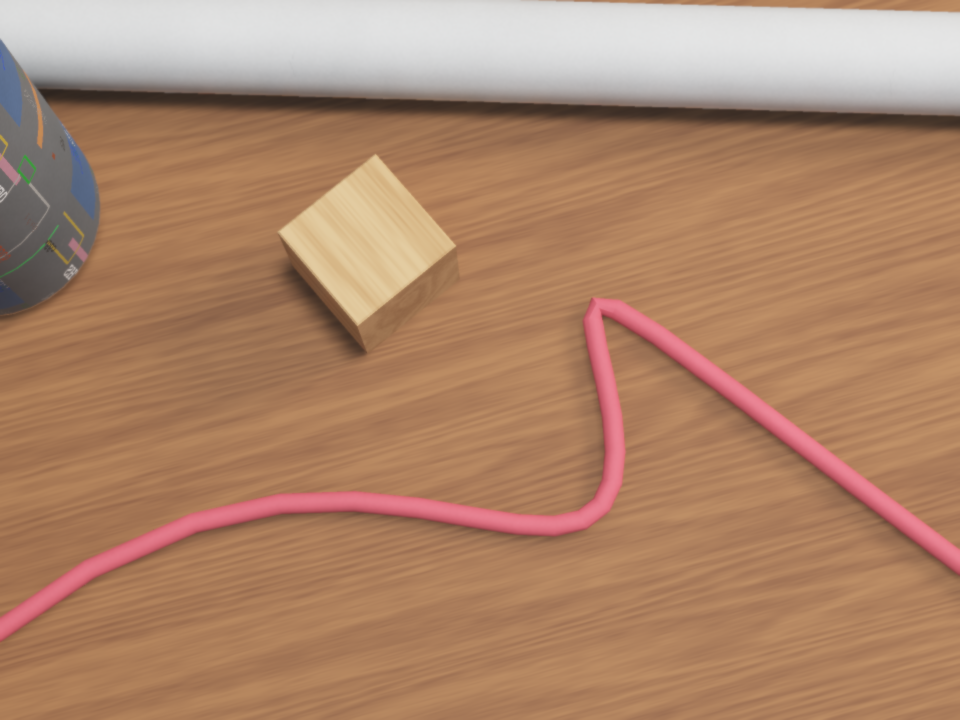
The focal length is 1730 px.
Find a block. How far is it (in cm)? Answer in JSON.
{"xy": [371, 253], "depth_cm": 40.0}
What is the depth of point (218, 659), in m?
0.409
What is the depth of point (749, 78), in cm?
41.6
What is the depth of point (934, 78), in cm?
41.3
